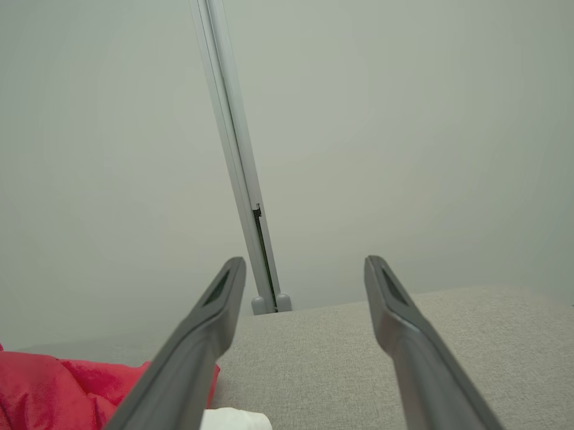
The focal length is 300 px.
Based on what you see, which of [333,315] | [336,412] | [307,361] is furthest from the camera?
[333,315]

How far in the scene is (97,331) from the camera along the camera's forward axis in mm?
858

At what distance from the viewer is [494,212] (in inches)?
27.48

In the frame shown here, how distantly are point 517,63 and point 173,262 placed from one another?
939mm

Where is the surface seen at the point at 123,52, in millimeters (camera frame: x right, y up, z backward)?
(-365, 363, -693)

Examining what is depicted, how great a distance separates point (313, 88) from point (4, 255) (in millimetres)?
949

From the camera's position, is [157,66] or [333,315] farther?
[157,66]

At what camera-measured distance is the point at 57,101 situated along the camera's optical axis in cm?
72.4

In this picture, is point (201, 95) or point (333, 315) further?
point (201, 95)

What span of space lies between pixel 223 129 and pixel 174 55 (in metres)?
0.186

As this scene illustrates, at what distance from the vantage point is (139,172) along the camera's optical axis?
0.749 m

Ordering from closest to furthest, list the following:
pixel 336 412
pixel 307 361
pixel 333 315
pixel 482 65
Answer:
pixel 336 412, pixel 307 361, pixel 333 315, pixel 482 65

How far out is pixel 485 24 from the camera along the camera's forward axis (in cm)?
61.8

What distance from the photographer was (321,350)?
0.349m

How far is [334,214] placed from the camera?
0.734m

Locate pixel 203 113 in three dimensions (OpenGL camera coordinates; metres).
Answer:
(-0.193, 0.234, -0.711)

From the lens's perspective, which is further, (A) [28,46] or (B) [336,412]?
(A) [28,46]

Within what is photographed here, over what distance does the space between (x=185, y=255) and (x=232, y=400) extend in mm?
547

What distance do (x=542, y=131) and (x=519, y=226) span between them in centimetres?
22.6

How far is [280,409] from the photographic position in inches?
10.63

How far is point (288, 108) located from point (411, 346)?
0.683 meters

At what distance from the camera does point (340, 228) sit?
2.428 feet

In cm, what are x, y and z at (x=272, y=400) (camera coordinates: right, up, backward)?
(-1.5, -18.8, -28.4)
